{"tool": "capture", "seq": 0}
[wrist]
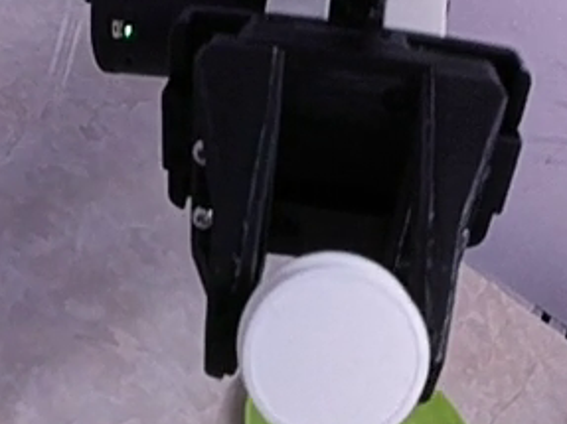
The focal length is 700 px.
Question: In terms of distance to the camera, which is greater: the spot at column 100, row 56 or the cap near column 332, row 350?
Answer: The spot at column 100, row 56.

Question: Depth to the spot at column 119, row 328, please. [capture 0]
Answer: Approx. 39.5 centimeters.

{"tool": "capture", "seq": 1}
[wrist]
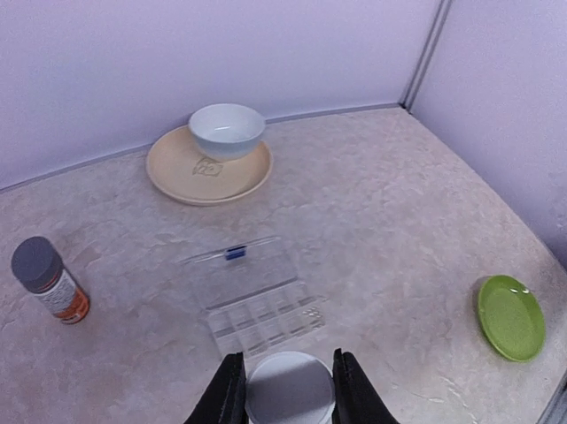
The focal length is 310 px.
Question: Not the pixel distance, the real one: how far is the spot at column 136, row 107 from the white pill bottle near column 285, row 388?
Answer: Approx. 52.6 centimeters.

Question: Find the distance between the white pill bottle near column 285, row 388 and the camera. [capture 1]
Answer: Approx. 8.3 centimeters.

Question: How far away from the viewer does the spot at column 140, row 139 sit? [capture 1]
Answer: Approx. 52.8 centimeters.

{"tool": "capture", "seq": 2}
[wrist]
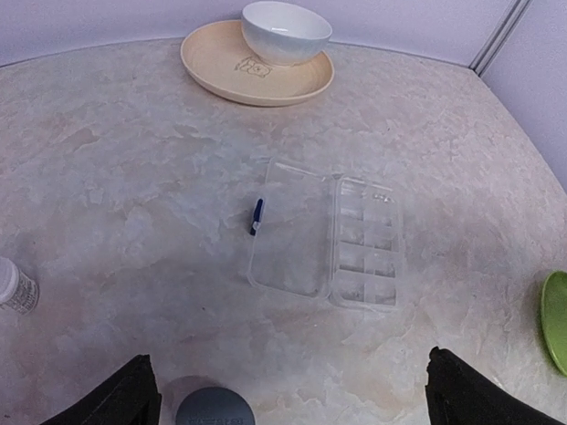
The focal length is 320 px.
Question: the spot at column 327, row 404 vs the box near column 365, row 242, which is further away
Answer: The box near column 365, row 242.

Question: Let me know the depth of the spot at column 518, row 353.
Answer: Approx. 25.9 centimeters.

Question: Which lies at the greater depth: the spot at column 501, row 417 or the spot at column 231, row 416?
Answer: The spot at column 231, row 416.

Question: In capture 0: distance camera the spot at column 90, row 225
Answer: Approx. 45.4 centimeters.

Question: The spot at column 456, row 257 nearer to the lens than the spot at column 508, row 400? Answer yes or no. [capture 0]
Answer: Yes.

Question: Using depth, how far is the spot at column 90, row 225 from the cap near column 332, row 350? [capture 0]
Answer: Approx. 37.7 centimeters.

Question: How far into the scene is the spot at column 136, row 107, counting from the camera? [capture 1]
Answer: Approx. 47.9 centimeters.

